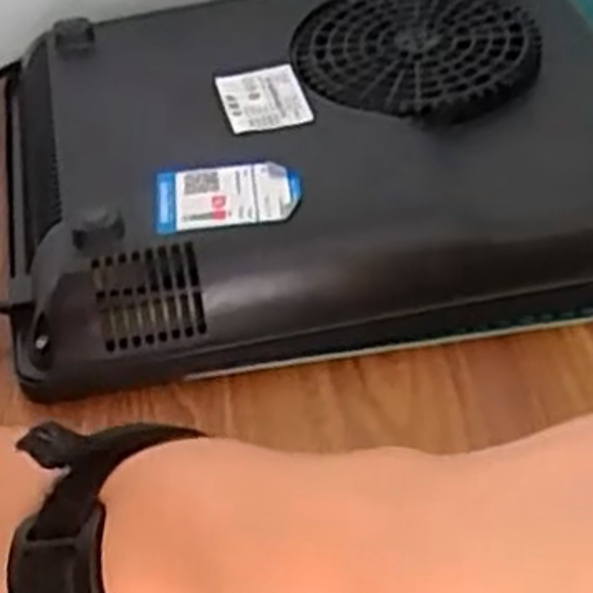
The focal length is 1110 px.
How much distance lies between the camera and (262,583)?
214 mm

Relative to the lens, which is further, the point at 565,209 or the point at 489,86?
the point at 489,86

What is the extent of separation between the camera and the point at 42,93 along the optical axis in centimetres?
66.1

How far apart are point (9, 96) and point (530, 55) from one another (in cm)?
30.7

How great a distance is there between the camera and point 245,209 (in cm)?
51.3

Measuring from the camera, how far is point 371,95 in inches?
22.69

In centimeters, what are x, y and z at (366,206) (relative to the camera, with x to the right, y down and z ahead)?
(3.2, -4.2, 52.5)

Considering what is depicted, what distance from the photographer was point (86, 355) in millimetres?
513

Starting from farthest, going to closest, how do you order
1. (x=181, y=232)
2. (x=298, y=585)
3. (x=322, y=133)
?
(x=322, y=133)
(x=181, y=232)
(x=298, y=585)

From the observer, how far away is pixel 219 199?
517 millimetres

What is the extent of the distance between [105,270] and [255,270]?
7.2 cm

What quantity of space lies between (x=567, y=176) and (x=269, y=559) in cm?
36.0

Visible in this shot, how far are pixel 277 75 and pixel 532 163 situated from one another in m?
0.145

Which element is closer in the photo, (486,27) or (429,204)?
(429,204)

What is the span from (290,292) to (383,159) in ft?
0.255

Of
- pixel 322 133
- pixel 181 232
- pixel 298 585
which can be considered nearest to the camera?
pixel 298 585

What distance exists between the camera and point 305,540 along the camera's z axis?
0.209 meters

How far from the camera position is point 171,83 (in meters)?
0.625

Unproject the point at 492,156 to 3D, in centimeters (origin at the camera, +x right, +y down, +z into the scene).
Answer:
(9.2, -6.6, 54.5)

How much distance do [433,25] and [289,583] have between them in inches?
18.16

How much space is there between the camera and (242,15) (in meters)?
0.653

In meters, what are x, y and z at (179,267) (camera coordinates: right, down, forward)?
(-0.053, -0.013, 0.504)

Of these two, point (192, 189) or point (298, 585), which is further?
point (192, 189)
